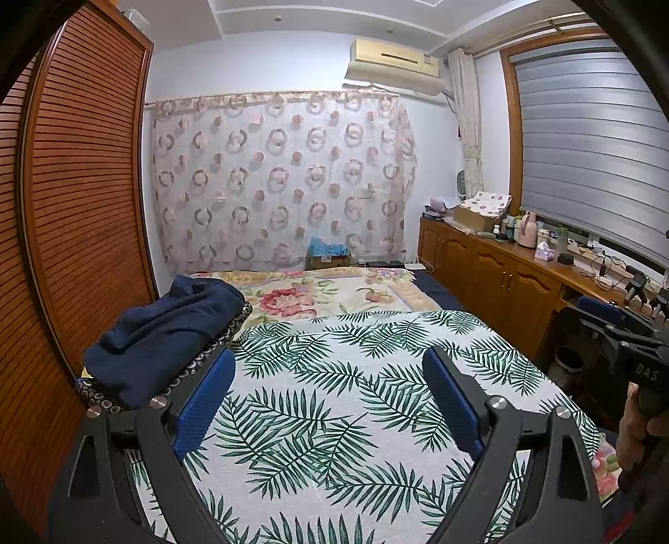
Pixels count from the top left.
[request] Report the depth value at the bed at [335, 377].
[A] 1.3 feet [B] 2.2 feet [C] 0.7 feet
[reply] A
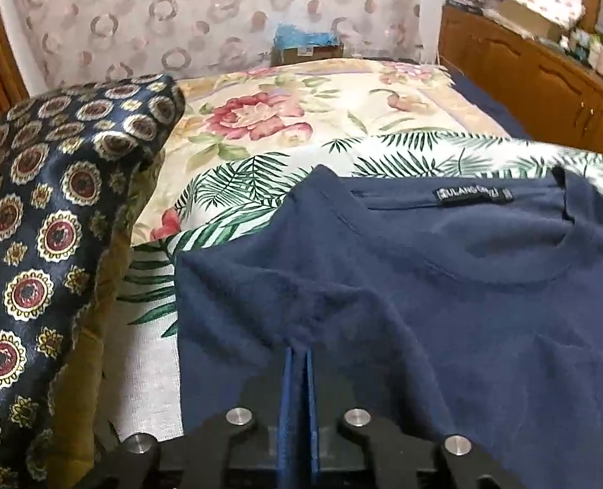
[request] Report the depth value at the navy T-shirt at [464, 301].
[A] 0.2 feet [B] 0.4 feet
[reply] B
